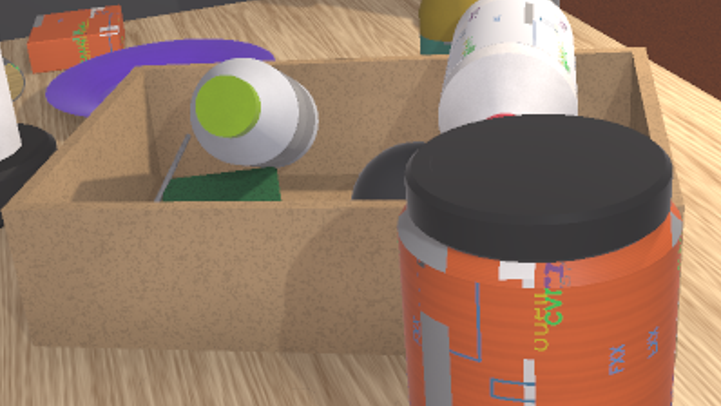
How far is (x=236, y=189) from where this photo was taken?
24.21 inches

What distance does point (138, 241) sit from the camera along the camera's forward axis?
510 mm

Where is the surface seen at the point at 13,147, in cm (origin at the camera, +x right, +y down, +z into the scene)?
(-21.4, -3.4, 68.3)

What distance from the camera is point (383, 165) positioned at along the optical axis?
0.550 metres

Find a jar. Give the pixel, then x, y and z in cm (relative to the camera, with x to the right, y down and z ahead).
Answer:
(540, 352), at (5.1, 4.3, 32.7)

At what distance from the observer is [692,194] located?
2.103 feet

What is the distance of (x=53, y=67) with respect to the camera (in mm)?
938

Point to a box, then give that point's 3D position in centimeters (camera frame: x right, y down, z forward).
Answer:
(75, 37), at (-23.9, -13.9, 93.1)

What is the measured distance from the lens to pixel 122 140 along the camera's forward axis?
64.6 cm

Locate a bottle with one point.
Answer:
(509, 60)

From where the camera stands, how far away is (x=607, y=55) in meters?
0.640

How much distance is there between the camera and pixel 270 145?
574 millimetres
